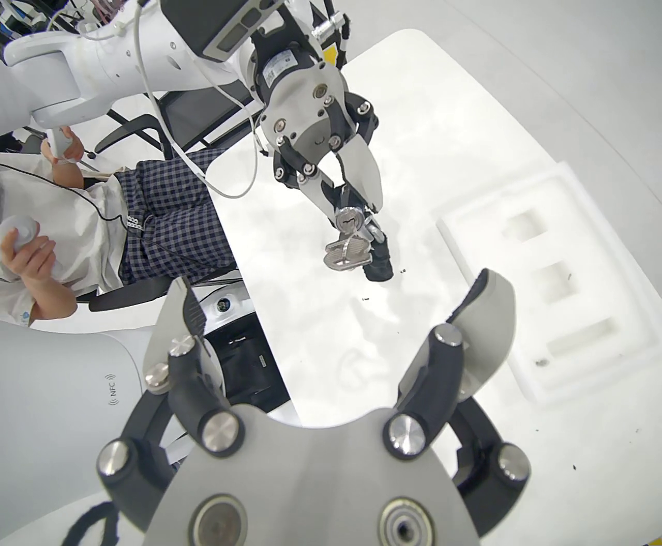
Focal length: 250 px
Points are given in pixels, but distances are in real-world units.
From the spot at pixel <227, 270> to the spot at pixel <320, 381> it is 430 millimetres.
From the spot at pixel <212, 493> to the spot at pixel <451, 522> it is 49 millimetres.
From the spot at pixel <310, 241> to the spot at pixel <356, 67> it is 402 millimetres.
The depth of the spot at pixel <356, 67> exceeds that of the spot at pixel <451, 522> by 483 millimetres.
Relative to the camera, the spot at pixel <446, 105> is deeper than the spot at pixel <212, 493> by 410 millimetres.
